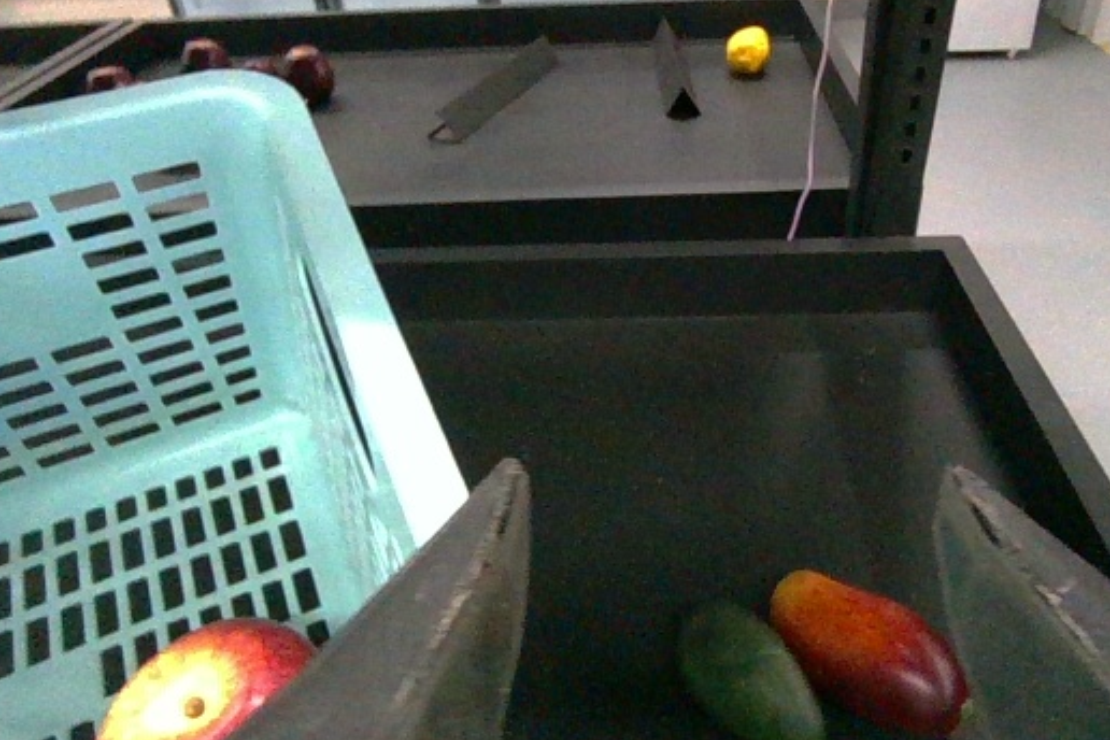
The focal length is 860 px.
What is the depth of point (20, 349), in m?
0.334
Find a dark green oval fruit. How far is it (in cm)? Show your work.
Position in the image: (749, 678)
Edge pixels: (716, 720), (786, 650)
Size in the image = sqrt((786 - 716)**2 + (720 - 650)**2) = 99 px
Actual size ~ 5.5 cm
Distance = focal length * actual size / size in the image = 860 * 5.5 / 99 = 47.8 cm
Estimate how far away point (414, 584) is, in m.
0.075
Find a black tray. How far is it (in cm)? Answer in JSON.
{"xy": [1001, 358], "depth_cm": 65.2}
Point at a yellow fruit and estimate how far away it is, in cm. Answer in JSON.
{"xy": [745, 50], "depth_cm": 118.8}
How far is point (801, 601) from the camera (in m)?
0.512
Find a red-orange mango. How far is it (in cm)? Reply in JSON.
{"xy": [870, 648], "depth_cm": 48.3}
